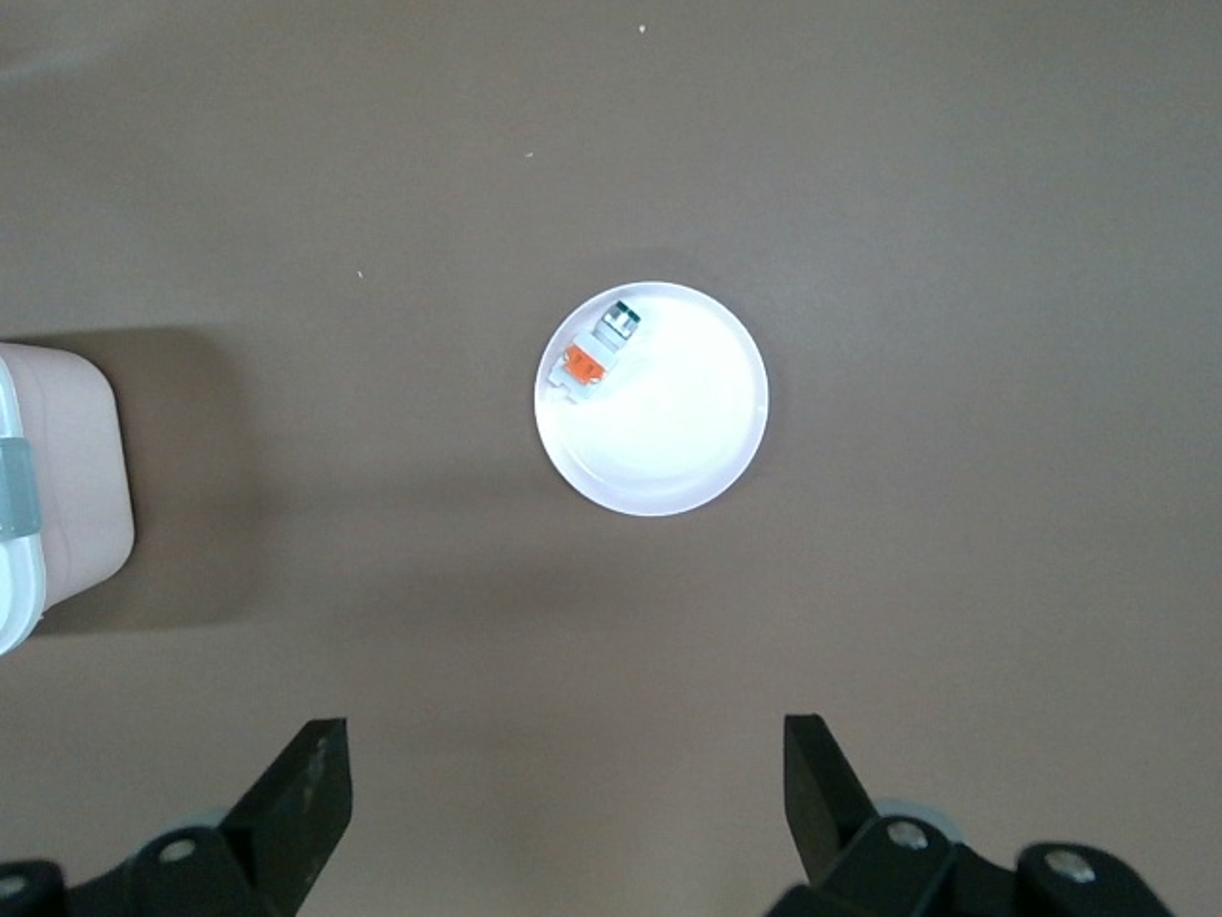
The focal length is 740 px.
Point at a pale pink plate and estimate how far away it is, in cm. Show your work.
Location: (678, 451)
Opposite edges: (533, 399), (768, 399)
Size in the image = 768 - 533 = 235 px
Real size ≈ 18.7 cm
Distance from the camera = focal length × real size / size in the image = 740 × 18.7 / 235 = 58.9 cm
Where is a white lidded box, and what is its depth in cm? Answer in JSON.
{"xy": [50, 480], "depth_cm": 51.4}
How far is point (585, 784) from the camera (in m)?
0.641
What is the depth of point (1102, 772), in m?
0.618
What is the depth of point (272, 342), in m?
0.611
